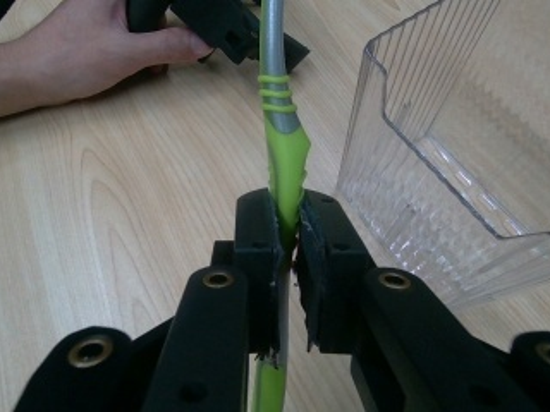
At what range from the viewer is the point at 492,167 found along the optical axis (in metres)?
0.23

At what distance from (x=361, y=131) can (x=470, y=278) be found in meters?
0.08

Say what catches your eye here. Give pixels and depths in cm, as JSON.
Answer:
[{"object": "toothbrush", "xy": [282, 162], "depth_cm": 9.3}]

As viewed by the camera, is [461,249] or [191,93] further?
[191,93]

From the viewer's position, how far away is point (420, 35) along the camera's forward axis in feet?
0.55

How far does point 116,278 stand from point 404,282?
0.18m

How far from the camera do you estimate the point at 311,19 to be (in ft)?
1.05

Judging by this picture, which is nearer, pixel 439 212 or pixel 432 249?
pixel 439 212

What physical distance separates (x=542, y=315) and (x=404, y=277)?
0.18 m

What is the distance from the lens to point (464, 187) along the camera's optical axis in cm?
24.6

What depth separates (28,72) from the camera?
0.23 m

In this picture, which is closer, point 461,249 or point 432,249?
point 461,249

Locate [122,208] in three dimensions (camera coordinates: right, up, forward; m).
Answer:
(-0.097, -0.002, 0.232)

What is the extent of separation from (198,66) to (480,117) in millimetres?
199

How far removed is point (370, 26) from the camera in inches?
12.44

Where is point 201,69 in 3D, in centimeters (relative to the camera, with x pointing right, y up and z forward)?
(-5.7, 10.7, 28.8)

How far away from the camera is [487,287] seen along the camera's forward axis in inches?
6.21

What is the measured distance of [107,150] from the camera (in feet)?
0.83
